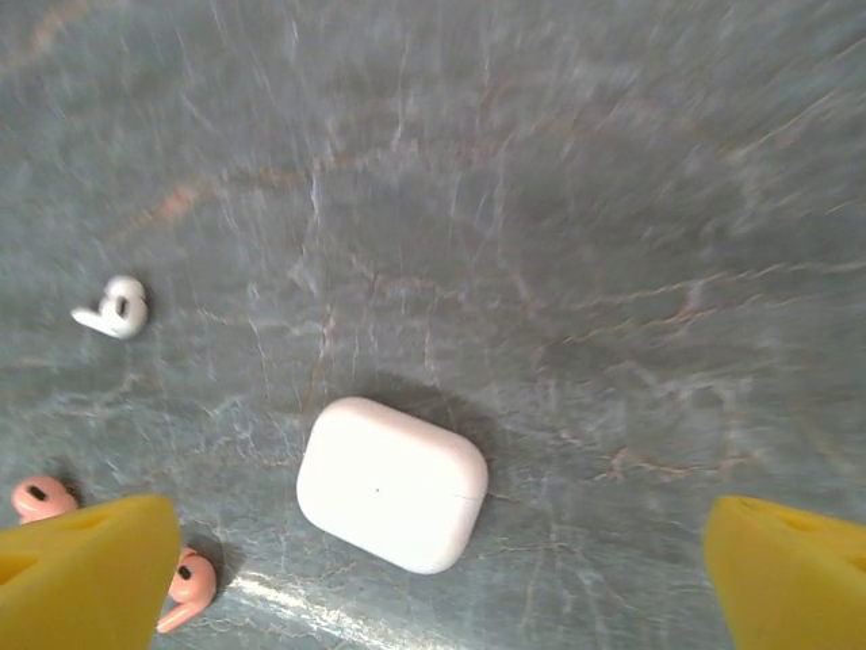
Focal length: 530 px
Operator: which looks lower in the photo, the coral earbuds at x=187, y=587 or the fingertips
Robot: The coral earbuds at x=187, y=587.
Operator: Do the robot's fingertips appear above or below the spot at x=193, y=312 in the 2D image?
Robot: Below.
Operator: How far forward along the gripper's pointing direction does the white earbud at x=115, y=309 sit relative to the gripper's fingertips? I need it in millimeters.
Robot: Roughly 114 millimeters.
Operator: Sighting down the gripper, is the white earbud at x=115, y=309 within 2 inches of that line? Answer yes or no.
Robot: No.
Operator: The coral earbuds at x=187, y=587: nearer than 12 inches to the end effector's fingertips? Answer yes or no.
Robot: Yes.
